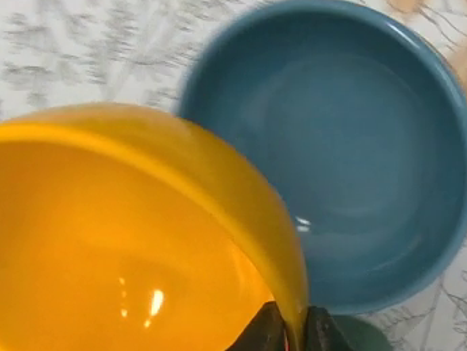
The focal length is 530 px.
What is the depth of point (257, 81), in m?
0.212
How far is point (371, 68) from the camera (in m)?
0.210
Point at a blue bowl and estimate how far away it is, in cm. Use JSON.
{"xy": [325, 91], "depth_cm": 22.2}
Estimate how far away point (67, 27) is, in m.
0.287
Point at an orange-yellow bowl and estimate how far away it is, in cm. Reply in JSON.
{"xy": [104, 241], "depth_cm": 16.6}
